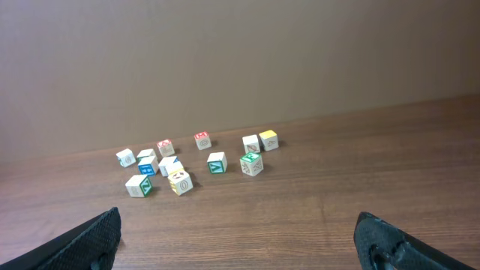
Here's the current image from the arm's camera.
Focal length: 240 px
Which is positioned farther from the gripper's fingertips, the football cube at (147, 165) or the green-faced cube at (139, 186)? Answer: The football cube
Relative to the green-faced cube at (139, 186), is the pale cube at (217, 158) on the left or the right in the image? Answer: Right
